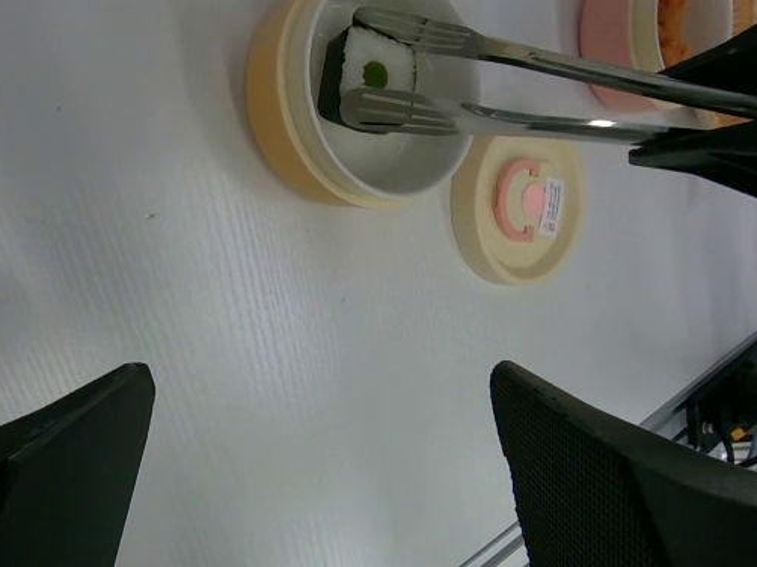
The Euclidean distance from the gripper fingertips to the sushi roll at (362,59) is 0.19 m.
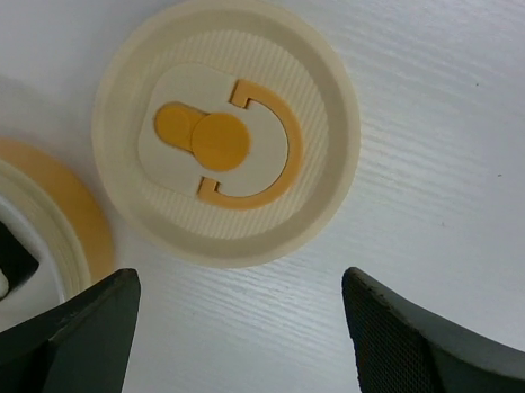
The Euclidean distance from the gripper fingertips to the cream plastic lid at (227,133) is 0.07 m.
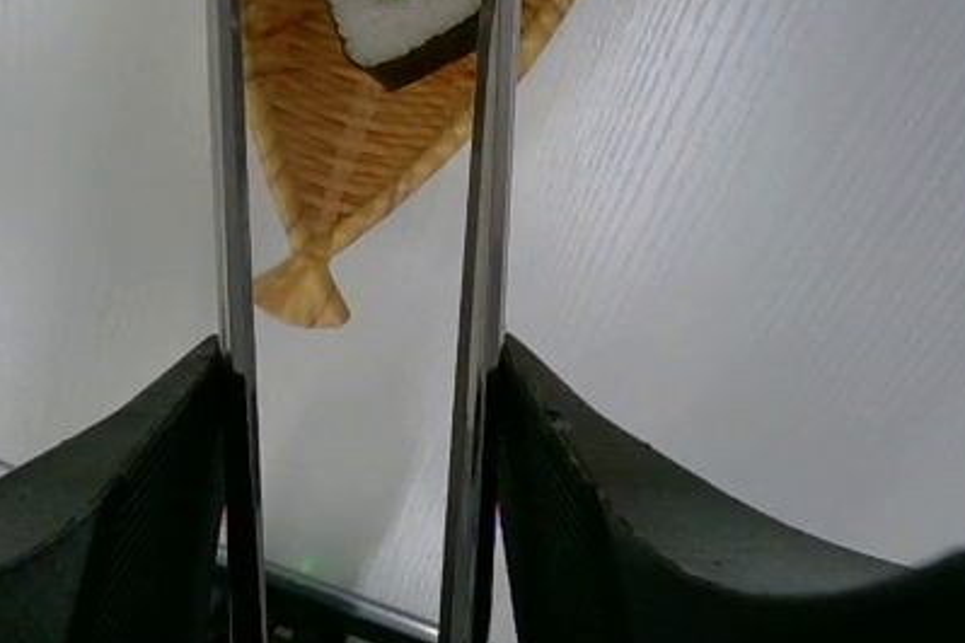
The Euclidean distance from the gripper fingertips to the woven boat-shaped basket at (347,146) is 0.13 m.
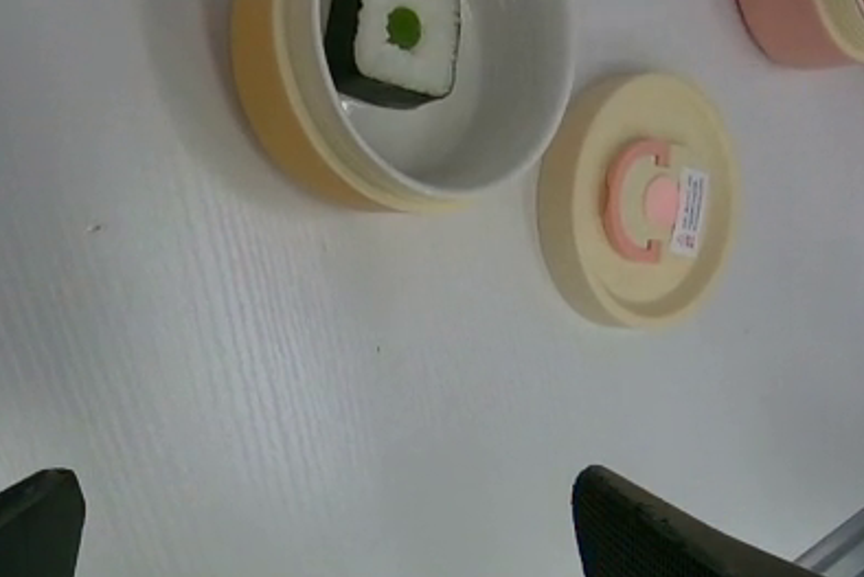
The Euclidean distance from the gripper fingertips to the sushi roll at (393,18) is 0.19 m.
